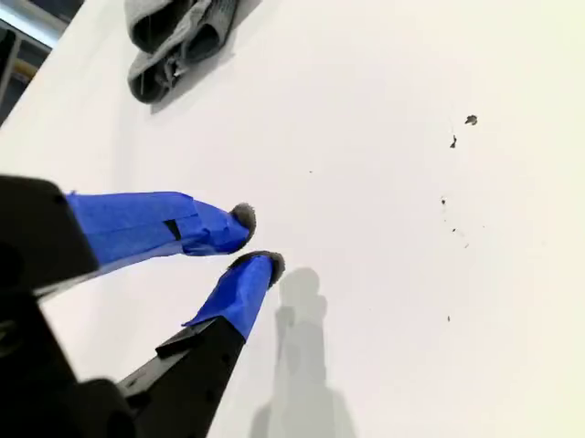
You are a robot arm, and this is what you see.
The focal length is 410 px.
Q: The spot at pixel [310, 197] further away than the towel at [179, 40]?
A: nope
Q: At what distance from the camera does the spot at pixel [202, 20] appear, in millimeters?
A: 261 millimetres
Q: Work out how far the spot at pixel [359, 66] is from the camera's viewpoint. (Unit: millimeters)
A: 177 millimetres
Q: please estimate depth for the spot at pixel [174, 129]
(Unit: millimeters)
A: 273 millimetres
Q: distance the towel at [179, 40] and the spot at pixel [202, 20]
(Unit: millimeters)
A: 20 millimetres
